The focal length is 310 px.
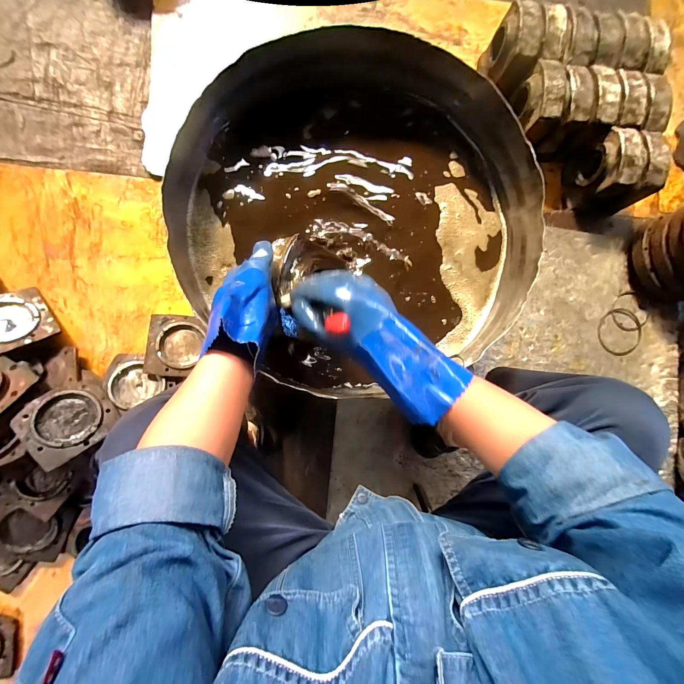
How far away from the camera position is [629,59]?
2.789 ft

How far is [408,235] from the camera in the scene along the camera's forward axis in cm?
57.6

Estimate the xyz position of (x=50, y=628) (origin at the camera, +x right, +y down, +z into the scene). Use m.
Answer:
(-0.177, 0.174, 0.190)

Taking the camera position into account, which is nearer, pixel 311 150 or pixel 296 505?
pixel 296 505

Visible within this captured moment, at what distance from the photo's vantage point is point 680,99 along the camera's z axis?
1.07 metres

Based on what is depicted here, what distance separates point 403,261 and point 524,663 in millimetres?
517

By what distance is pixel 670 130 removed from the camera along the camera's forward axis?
1.03 m

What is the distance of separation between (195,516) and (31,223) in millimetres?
1108

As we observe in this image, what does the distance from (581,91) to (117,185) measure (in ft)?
4.17

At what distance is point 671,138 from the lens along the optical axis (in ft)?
3.37

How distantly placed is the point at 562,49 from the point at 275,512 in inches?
50.37

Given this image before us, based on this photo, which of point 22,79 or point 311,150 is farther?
point 22,79

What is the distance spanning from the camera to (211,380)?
1.117 feet

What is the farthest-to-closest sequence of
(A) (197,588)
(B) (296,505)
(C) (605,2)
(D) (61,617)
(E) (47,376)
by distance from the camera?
(C) (605,2) → (E) (47,376) → (B) (296,505) → (A) (197,588) → (D) (61,617)

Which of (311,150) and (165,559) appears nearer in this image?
(165,559)

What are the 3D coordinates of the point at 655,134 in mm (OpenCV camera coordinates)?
(823, -545, 824)

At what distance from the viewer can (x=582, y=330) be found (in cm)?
92.9

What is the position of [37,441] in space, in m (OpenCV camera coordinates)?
(-0.682, 0.222, 0.703)

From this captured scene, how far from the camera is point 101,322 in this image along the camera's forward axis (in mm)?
869

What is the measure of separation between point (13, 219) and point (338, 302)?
1.12 m

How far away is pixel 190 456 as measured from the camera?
0.939 feet

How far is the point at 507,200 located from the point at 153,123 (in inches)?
38.14

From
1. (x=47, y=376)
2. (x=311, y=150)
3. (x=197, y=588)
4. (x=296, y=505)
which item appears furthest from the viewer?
(x=47, y=376)
